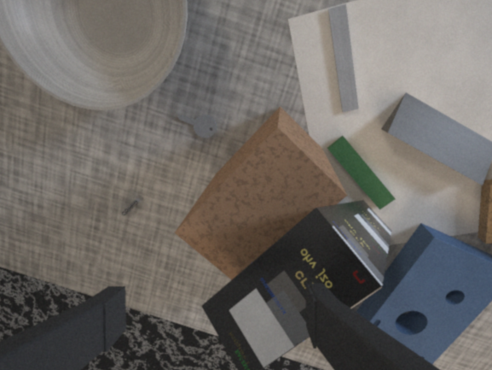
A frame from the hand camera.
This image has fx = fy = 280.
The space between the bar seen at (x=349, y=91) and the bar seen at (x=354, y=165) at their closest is 2.7 cm.
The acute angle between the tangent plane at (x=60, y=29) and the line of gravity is 57°.
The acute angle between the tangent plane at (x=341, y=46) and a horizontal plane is 0°.
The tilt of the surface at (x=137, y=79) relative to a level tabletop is 42°.
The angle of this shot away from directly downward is 22°.
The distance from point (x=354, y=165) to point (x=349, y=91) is 8.5 cm.
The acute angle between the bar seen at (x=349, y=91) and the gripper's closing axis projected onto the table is 77°.
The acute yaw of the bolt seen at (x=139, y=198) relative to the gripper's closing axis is 41°.
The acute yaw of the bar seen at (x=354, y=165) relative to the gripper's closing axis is 48°.
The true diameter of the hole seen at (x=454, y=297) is 2.2 cm.
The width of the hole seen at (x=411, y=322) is 4.0 cm.
